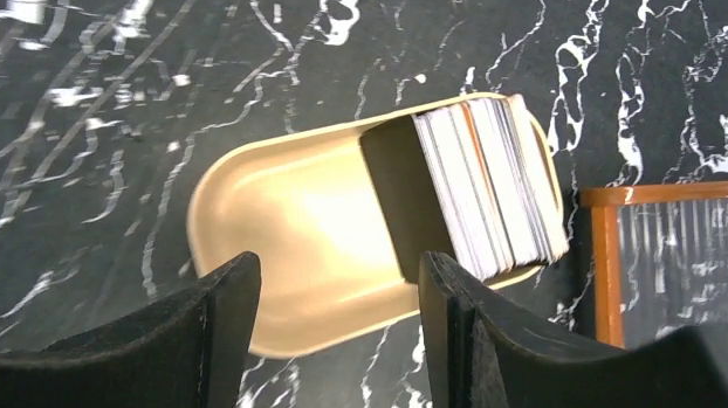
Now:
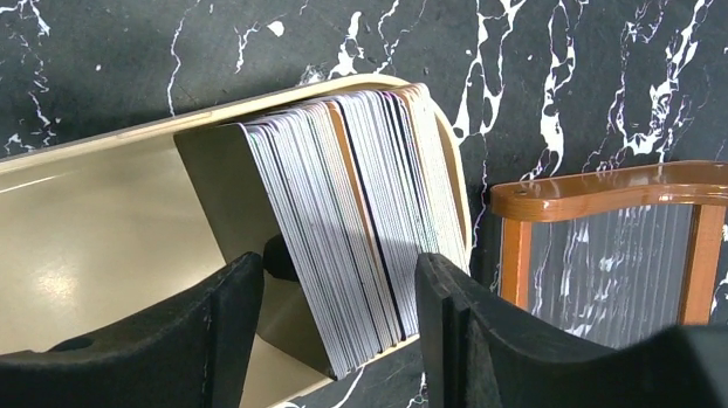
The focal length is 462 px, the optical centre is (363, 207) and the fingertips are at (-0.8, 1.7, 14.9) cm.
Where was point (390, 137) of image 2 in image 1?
[499, 126]
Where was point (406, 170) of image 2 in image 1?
[511, 148]
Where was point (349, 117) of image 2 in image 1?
[473, 111]
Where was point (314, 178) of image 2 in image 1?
[454, 148]
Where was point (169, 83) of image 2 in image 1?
[357, 111]
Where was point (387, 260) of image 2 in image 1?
[503, 211]
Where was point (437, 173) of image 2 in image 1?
[532, 152]
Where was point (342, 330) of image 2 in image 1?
[473, 255]
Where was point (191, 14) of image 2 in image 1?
[371, 71]
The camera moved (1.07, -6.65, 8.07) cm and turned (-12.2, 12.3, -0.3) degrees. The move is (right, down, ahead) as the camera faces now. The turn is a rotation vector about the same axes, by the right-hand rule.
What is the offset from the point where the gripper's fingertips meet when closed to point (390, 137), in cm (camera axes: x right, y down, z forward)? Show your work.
Match in image 1: (499, 126)
Lens distortion: small
Corrected for the turn = (499, 126) rotated by (12.2, -12.3, 0.3) degrees = (401, 25)
Parallax in y = 25 - 137 = -112 px
Pixels from centre = 25 - 207 = -182 px
Depth = (focal length · move down - pixels from centre · move ahead) / parallax = (462 · (-6.65) - (-182) · 8.07) / (-112) = (-3072.3 - (-1468.74)) / (-112) = -1603.56 / (-112) = 14.3 cm
Right of the camera = (x - centre x) · depth / focal length = (390 - 363) · 14.3 / 462 = 0.8 cm
Down from the camera = (y - centre y) · depth / focal length = (137 - 207) · 14.3 / 462 = -2.2 cm
From the fingertips = (right, down, depth) - fingertips = (0.8, -2.2, 14.3) - (-0.8, 1.7, 14.9) = (1.6, -3.9, -0.6) cm
Is that point where the fingertips would close? no
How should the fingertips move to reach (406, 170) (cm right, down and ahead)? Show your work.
Match in image 1: (511, 148)
Lens distortion: small
Corrected for the turn = (511, 148) rotated by (12.2, -12.3, 0.3) degrees = (412, 49)
Parallax in y = 49 - 170 = -121 px
Pixels from centre = 49 - 207 = -158 px
Depth = (focal length · move down - pixels from centre · move ahead) / parallax = (462 · (-6.65) - (-158) · 8.07) / (-121) = (-3072.3 - (-1275.06)) / (-121) = -1797.24 / (-121) = 14.9 cm
Right of the camera = (x - centre x) · depth / focal length = (406 - 363) · 14.9 / 462 = 1.4 cm
Down from the camera = (y - centre y) · depth / focal length = (170 - 207) · 14.9 / 462 = -1.2 cm
From the fingertips = (right, down, depth) - fingertips = (1.4, -1.2, 14.9) - (-0.8, 1.7, 14.9) = (2.2, -2.9, 0.0) cm
Is that point where the fingertips would close? no
